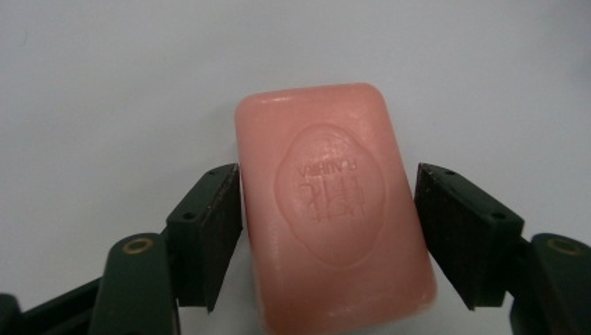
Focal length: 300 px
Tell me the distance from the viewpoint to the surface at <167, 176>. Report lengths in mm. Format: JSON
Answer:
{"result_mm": 118}
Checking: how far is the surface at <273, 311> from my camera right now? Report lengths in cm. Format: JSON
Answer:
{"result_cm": 8}
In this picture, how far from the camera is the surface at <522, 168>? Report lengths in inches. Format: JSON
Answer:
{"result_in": 5}
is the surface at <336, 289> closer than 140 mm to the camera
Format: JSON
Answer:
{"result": true}
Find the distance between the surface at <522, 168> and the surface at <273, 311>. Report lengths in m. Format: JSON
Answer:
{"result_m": 0.12}
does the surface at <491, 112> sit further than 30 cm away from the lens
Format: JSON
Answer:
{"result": false}
